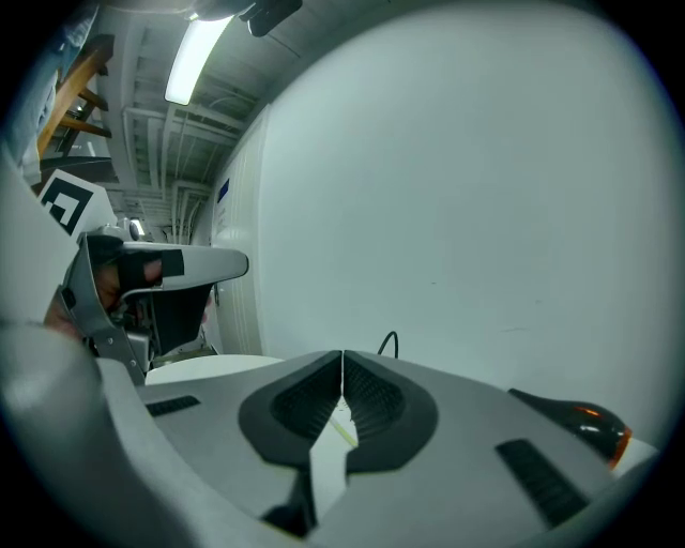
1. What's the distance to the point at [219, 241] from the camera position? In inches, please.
35.8
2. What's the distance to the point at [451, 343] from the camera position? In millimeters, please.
240
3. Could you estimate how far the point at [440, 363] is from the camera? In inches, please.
9.8
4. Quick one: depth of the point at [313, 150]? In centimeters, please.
41.7
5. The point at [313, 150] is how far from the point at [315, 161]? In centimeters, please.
4.7
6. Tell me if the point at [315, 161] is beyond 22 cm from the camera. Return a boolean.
True
